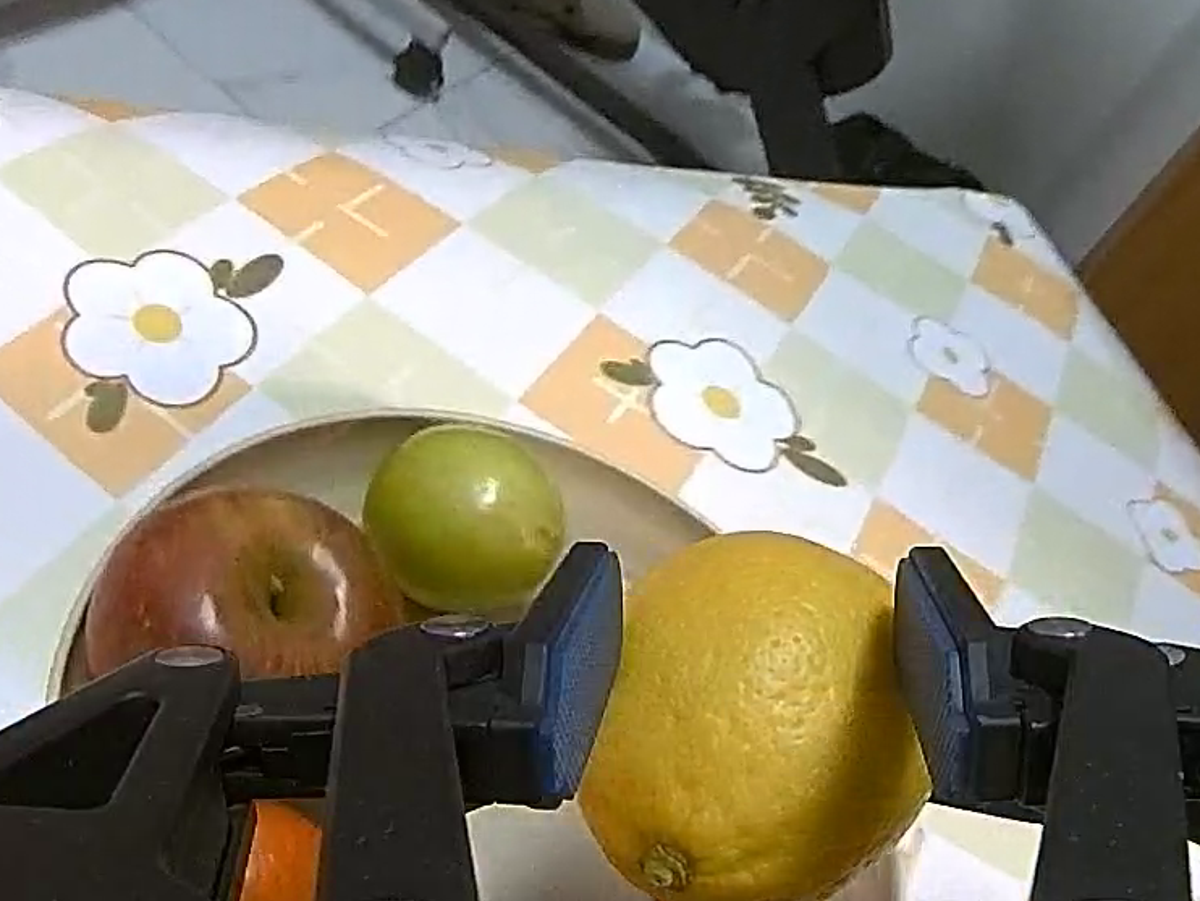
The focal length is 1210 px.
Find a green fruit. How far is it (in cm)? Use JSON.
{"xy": [466, 523], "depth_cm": 26.2}
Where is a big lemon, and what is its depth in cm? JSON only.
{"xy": [754, 764], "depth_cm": 13.8}
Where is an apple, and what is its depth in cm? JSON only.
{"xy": [277, 581], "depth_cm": 20.9}
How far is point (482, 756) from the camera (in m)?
0.099
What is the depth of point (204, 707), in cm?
8.6
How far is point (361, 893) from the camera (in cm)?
6.5
